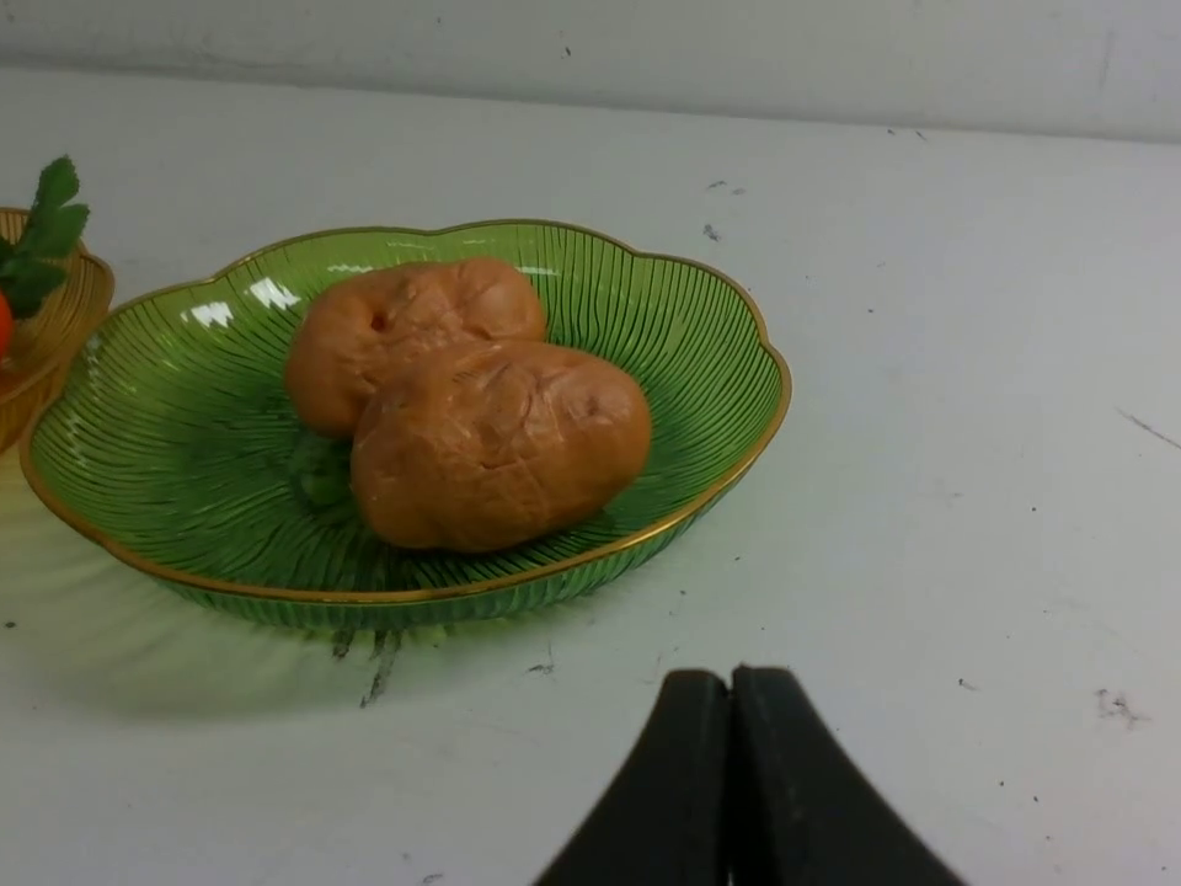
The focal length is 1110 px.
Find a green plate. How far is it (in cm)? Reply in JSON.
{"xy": [174, 463], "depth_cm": 38.8}
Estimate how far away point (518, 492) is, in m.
0.328
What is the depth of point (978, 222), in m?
0.602
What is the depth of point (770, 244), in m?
0.573
